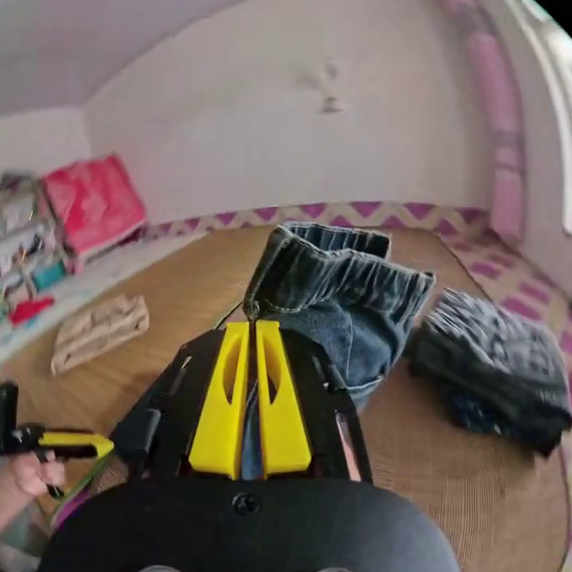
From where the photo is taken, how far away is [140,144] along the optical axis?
6.551ft

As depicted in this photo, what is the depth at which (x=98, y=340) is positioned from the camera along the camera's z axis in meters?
0.657

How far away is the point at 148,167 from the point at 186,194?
0.567 m

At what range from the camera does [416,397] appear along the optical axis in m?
0.429

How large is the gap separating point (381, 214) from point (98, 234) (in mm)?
2625

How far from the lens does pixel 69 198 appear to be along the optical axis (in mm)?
1669

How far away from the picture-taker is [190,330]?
2.371ft

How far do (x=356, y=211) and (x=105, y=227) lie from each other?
2.408 meters

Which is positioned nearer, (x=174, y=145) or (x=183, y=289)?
(x=183, y=289)

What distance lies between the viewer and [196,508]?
0.035 m

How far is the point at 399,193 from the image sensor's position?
1.666m

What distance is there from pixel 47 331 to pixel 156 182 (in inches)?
75.11

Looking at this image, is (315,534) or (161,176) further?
(161,176)

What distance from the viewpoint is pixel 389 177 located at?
5.371ft

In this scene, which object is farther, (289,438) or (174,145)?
(174,145)

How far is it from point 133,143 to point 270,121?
1.528m

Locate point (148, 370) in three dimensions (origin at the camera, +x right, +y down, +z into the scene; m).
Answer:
(-0.371, 0.221, 0.548)

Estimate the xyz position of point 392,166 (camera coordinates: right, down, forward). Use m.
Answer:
(0.792, -0.887, 1.592)

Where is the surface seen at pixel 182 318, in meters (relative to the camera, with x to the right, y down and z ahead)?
(-0.366, 0.109, 0.792)

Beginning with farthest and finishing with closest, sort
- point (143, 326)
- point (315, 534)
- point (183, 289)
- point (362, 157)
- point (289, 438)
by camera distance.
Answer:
point (362, 157)
point (183, 289)
point (143, 326)
point (289, 438)
point (315, 534)

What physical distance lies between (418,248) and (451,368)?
3.513 ft

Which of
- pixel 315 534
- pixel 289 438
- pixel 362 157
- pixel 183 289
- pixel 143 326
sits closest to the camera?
pixel 315 534

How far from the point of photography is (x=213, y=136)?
183.1cm
